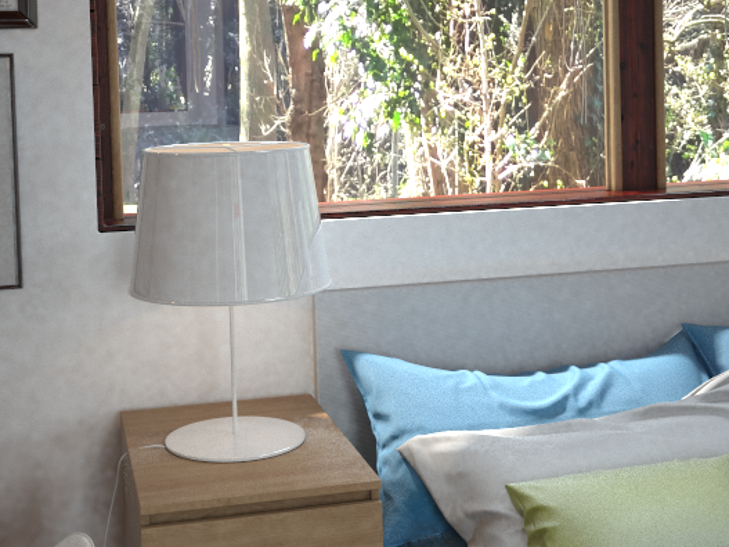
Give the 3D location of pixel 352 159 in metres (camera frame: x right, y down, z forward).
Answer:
(-0.03, -0.28, 2.91)

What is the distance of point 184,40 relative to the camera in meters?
2.76

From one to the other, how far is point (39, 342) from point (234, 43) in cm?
81

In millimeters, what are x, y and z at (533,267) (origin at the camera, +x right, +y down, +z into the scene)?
(404, -17, 2921)

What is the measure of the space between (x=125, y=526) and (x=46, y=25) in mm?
1096

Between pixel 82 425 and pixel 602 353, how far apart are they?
1226 mm

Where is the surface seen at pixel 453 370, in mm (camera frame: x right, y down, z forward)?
(197, 211, 2753)

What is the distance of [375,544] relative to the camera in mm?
2235

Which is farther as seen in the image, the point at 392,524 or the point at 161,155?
the point at 392,524

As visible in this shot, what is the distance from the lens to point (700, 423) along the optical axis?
248cm

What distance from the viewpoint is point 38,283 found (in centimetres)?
263

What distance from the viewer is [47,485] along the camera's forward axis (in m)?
2.71

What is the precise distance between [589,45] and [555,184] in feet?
1.20

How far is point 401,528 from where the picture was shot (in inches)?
98.0

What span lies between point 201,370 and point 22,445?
41cm

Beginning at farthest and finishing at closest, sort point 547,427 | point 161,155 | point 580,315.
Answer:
point 580,315 > point 547,427 > point 161,155

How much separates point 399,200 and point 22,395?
0.98 metres

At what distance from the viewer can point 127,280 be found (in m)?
2.68

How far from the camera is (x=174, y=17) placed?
2750mm

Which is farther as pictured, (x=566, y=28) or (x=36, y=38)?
(x=566, y=28)

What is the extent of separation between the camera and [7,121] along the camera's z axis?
2.52 m

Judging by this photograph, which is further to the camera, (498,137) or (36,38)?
(498,137)

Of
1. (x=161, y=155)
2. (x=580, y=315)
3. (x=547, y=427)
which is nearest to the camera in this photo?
(x=161, y=155)
